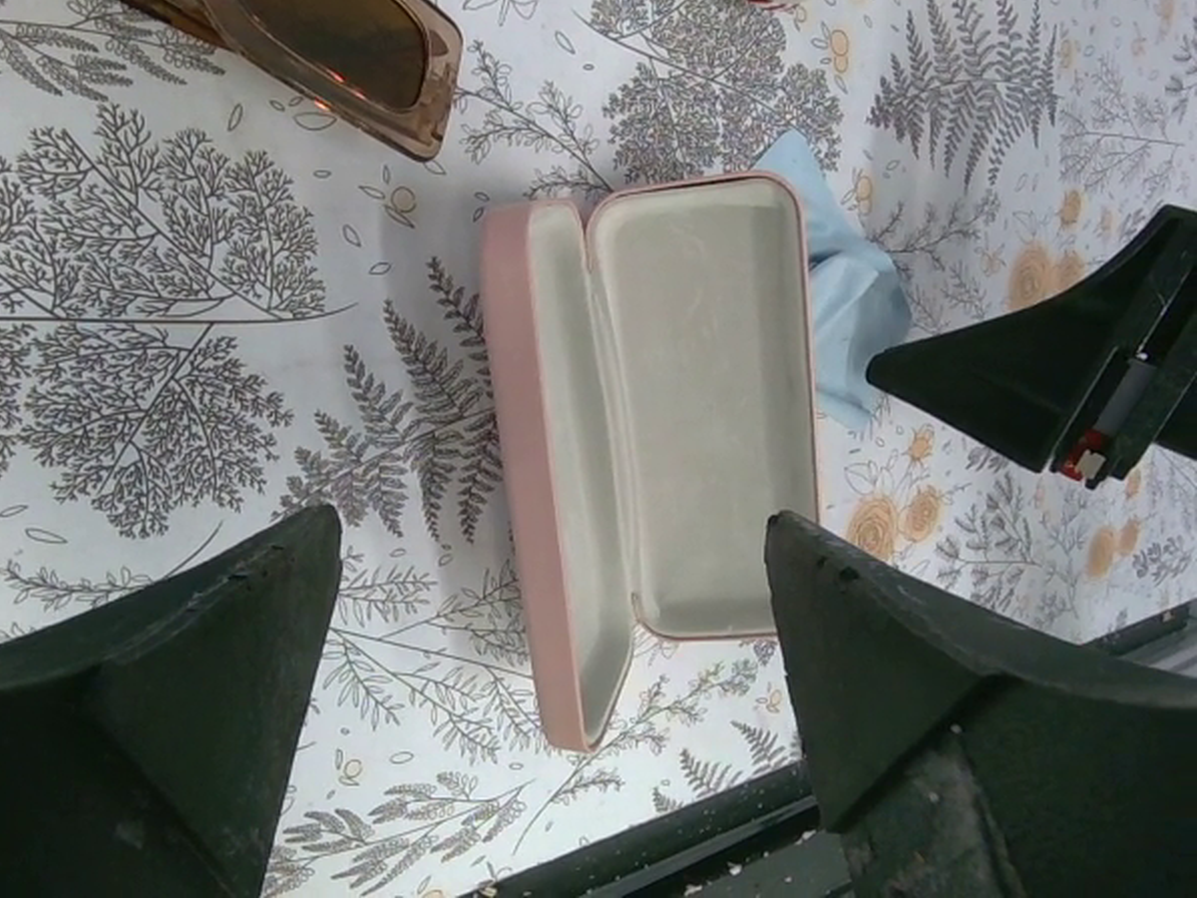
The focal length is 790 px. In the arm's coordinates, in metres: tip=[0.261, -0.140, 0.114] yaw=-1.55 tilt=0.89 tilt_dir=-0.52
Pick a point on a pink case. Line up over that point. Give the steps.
Pink case: pixel (646, 327)
Spot straight below the gripper: (364, 445)
Gap right in the image ≈ 0.091 m
Gap up in the image ≈ 0.036 m
Image right, in the arm's axes = (cos(yaw), sin(yaw)) = (cos(-1.55), sin(-1.55)) = (0.021, -1.000)
Image up, in the arm's axes = (-sin(yaw), cos(yaw)) = (1.000, 0.021)
Move = gap right × image right + gap up × image up = 0.091 × (0.021, -1.000) + 0.036 × (1.000, 0.021) = (0.038, -0.090) m
Goal = tip + move = (0.261, -0.140) + (0.038, -0.090) = (0.299, -0.230) m
Length of the move = √(0.038² + (-0.090)²) = 0.098 m
Lined up before the move (within 0.02 m)? 0.098 ≥ 0.02, so no
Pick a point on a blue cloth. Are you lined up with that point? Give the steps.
Blue cloth: pixel (857, 295)
Spot straight below the gripper: (364, 445)
Gap right in the image ≈ 0.202 m
Gap up in the image ≈ 0.050 m
Image right, in the arm's axes = (cos(yaw), sin(yaw)) = (cos(-1.55), sin(-1.55)) = (0.021, -1.000)
Image up, in the arm's axes = (-sin(yaw), cos(yaw)) = (1.000, 0.021)
Move = gap right × image right + gap up × image up = 0.202 × (0.021, -1.000) + 0.050 × (1.000, 0.021) = (0.054, -0.201) m
Goal = tip + move = (0.261, -0.140) + (0.054, -0.201) = (0.315, -0.341) m
Length of the move = √(0.054² + (-0.201)²) = 0.208 m
Lined up (within 0.02 m)? 0.208 ≥ 0.02, so no
